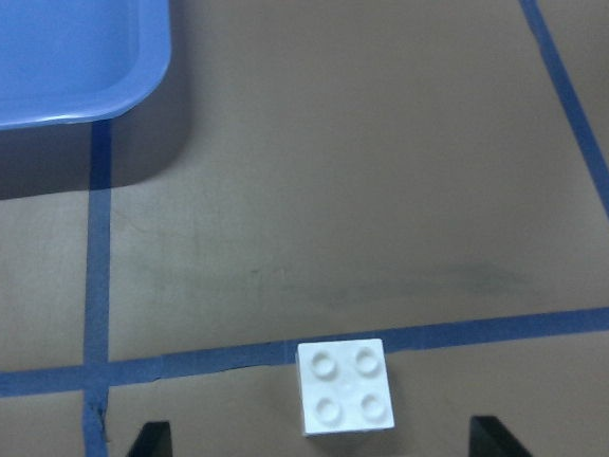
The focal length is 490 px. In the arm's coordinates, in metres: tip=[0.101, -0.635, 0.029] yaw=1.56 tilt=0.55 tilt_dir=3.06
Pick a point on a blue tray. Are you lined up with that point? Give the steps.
Blue tray: at (26, 62)
Going straight down, the gripper lands at: (314, 435)
Gap right in the image ≈ -0.140 m
Gap up in the image ≈ 0.186 m
Image right, in the arm's axes = (cos(yaw), sin(yaw)) = (cos(1.56), sin(1.56)) = (0.011, 1.000)
Image up, in the arm's axes = (-sin(yaw), cos(yaw)) = (-1.000, 0.011)
Move = gap right × image right + gap up × image up = -0.140 × (0.011, 1.000) + 0.186 × (-1.000, 0.011) = (-0.188, -0.138) m
Target = tip + move = (0.101, -0.635) + (-0.188, -0.138) = (-0.087, -0.773) m
Length of the move = √((-0.188)² + (-0.138)²) = 0.233 m
Lined up (within 0.02 m)? 0.233 ≥ 0.02, so no
